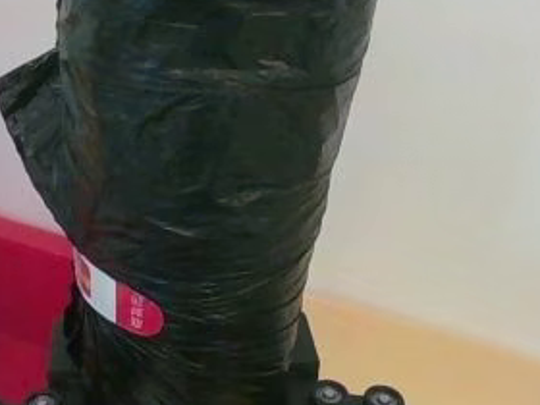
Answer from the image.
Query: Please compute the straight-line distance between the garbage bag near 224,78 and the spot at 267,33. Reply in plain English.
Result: Straight-line distance, the garbage bag near 224,78 to the spot at 267,33: 0.008 metres.
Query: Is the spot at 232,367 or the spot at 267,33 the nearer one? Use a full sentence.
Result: For the spot at 232,367 versus the spot at 267,33, closer to the camera is the spot at 267,33.
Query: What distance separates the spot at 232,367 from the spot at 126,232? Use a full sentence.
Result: Between the spot at 232,367 and the spot at 126,232, the distance is 0.036 metres.
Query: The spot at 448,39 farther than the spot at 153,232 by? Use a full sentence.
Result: Measured from the camera, the spot at 448,39 sits behind the spot at 153,232 by 0.169 metres.
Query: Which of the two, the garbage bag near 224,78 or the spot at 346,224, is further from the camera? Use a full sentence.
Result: In terms of distance to the camera, between the garbage bag near 224,78 and the spot at 346,224 the larger belongs to the spot at 346,224.
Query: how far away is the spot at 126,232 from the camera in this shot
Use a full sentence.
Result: The image puts the spot at 126,232 at a depth of 0.124 metres.
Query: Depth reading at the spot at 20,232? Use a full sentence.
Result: The camera sees the spot at 20,232 at a depth of 0.370 metres.
